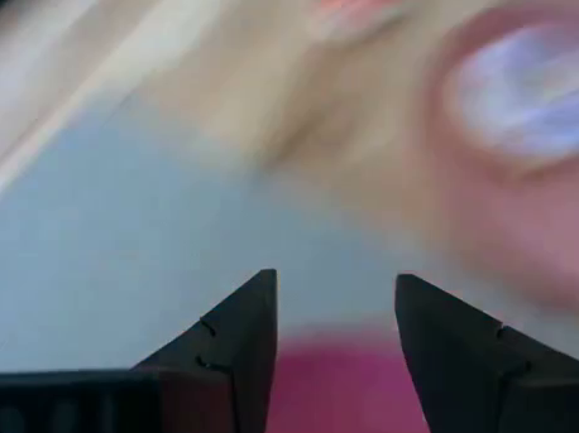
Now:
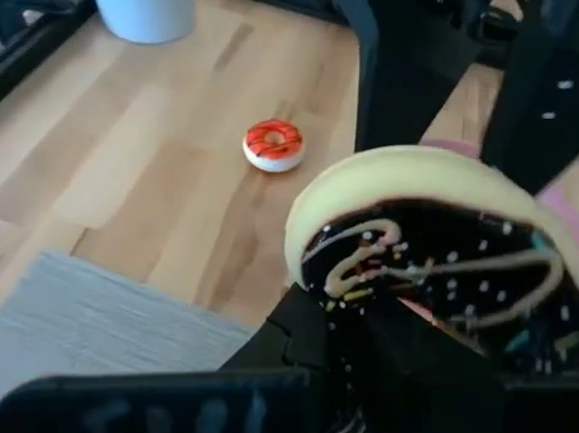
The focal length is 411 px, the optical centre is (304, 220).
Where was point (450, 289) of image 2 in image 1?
moved
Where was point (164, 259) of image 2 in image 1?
[253, 98]
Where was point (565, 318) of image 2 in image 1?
moved
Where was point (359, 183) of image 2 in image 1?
moved
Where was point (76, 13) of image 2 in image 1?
out of view
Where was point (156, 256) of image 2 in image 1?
[244, 95]
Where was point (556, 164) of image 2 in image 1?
moved
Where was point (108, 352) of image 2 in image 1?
[182, 181]
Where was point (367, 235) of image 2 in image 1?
moved
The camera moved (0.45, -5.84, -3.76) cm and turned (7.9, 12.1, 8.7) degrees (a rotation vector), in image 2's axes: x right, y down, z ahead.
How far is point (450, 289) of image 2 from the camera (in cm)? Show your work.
In image 1: it moved, so can't triangulate
Estimated depth ~ 9.1 cm
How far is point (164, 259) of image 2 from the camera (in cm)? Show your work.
In image 1: (253, 98)
Lens distortion: small
Corrected for the turn = (253, 98) rotated by (-7.9, -12.1, -8.7) degrees = (150, 169)
Disparity in y = 169 - 259 = -90 px
Pixels from centre = 169 - 220 = -51 px
Depth = (focal length * move down - pixels from centre * move ahead) / disparity = (411 * (-5.84) - (-51) * (-3.76)) / (-90) = (-2400.24 - 191.76) / (-90) = -2592 / (-90) = 28.8 cm
